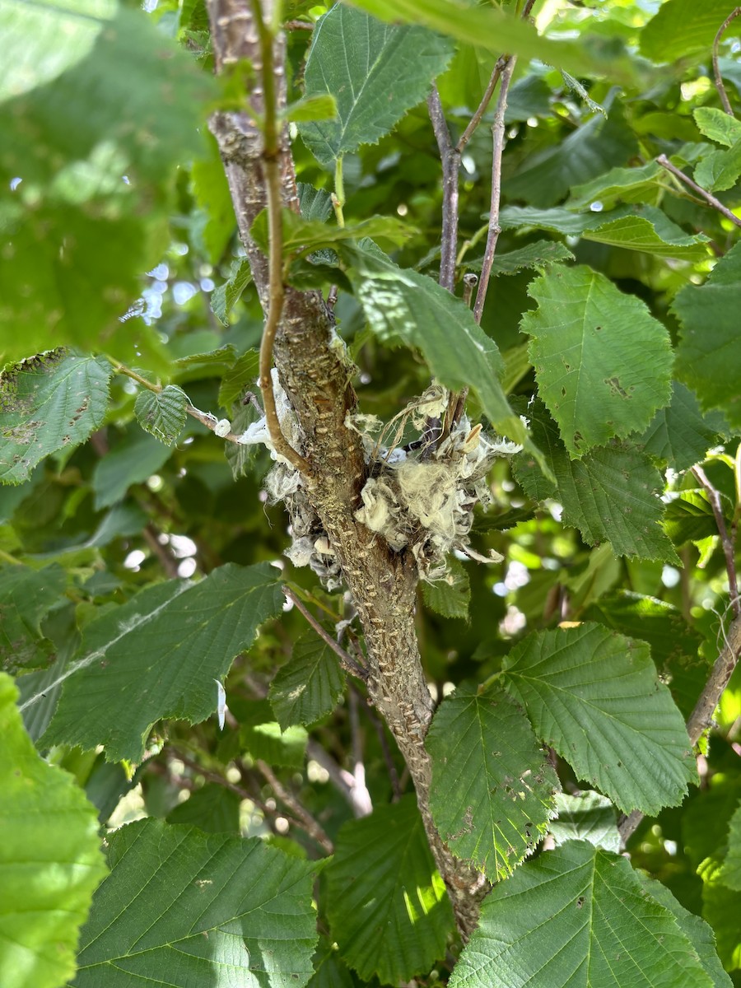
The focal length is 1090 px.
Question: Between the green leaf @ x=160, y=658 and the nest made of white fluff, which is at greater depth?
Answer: Ranking the green leaf @ x=160, y=658 and the nest made of white fluff by depth, the farther comes out as the green leaf.

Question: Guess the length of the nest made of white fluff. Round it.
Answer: In the real world, the longest dimension of the nest made of white fluff is about 9 centimetres.

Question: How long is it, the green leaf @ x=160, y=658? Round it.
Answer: A ruler laid along the green leaf @ x=160, y=658 would read about 12 centimetres.

